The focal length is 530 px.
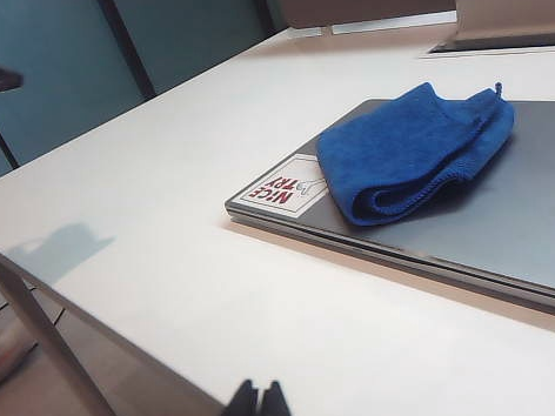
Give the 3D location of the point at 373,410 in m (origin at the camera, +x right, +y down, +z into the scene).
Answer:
(0.049, 0.103, 0.273)

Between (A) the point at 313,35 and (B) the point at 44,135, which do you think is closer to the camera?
(A) the point at 313,35

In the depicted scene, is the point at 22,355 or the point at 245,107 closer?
the point at 245,107

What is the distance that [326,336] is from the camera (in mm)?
330

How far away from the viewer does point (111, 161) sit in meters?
0.79

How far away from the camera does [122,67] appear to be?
2.90 m

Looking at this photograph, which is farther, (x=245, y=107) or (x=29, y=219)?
(x=245, y=107)

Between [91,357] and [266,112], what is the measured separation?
1111 mm

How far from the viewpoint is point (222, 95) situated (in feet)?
2.94

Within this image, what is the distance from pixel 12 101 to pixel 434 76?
239.4cm

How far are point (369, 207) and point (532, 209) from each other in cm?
10.6

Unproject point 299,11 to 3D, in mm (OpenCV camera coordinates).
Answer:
(43, -390, 1050)

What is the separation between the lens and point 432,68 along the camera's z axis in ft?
2.26

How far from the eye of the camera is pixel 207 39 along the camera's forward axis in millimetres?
3248

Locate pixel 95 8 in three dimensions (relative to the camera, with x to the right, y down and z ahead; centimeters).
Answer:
(-91.3, -100.6, 275.3)

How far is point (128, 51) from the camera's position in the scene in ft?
9.48

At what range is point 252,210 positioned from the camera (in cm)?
46.6

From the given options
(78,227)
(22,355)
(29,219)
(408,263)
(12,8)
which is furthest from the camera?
(12,8)

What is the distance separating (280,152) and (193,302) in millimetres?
251

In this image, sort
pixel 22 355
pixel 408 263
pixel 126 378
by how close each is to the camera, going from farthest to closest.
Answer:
pixel 22 355, pixel 126 378, pixel 408 263

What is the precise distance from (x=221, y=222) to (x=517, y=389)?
0.31 m

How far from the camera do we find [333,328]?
33.4 centimetres

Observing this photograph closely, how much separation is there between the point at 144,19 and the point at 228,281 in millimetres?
2836
